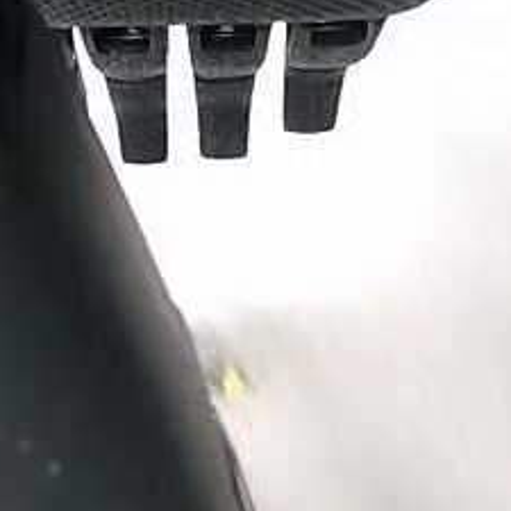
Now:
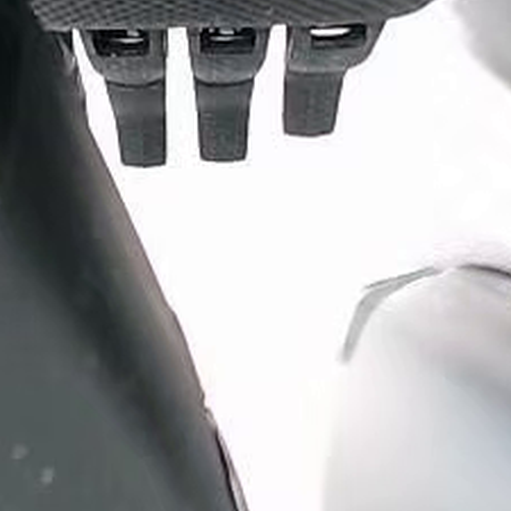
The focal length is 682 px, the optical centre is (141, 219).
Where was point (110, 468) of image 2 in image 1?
moved
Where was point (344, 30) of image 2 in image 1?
on the gripper
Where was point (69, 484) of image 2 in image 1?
moved
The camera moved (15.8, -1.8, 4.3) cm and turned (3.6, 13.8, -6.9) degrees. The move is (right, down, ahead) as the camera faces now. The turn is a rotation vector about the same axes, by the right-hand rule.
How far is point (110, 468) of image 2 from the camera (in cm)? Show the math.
Same point in image 1: it moved, so can't triangulate
Depth by eye ≈ 8.0 cm
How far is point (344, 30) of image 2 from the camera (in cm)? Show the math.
Same point in image 1: it moves with the camera, so can't triangulate
Depth by eye ≈ 11.4 cm
